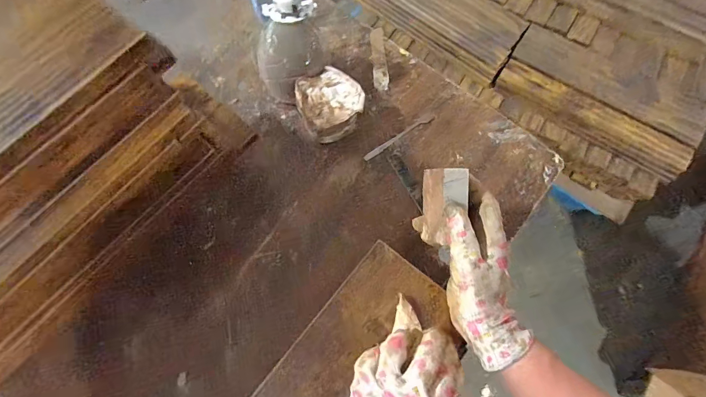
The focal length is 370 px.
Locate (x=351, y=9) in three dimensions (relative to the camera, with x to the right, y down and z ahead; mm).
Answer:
(-6, -736, 1448)

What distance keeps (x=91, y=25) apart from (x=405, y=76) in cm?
39.1

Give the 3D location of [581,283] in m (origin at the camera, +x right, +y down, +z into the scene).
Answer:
(0.780, 0.290, 1.270)

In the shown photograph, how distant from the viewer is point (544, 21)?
3.940 feet

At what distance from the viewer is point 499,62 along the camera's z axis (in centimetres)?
115.0

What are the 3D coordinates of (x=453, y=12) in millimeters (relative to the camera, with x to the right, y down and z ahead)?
(325, -604, 1207)

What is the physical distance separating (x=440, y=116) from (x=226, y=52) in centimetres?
31.8

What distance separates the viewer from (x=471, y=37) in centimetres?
118.8

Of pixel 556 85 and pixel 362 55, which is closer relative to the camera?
pixel 362 55

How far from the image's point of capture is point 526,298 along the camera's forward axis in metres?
1.348

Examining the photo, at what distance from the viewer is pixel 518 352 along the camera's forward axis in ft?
0.977

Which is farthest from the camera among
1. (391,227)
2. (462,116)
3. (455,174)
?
(462,116)

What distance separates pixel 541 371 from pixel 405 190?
9.66 inches

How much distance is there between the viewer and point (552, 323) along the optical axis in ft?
4.273

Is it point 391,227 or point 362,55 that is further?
point 362,55

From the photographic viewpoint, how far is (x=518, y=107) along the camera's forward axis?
117.0cm

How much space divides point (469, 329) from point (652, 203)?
1.160 m

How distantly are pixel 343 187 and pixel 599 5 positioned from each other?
121.0 cm

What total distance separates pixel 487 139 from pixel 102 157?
433mm

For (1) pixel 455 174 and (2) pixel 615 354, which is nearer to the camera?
(1) pixel 455 174

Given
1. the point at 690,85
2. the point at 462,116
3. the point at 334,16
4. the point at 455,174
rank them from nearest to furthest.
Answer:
the point at 455,174
the point at 462,116
the point at 334,16
the point at 690,85

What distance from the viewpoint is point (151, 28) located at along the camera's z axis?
526mm

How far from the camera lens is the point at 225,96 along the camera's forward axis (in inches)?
19.82
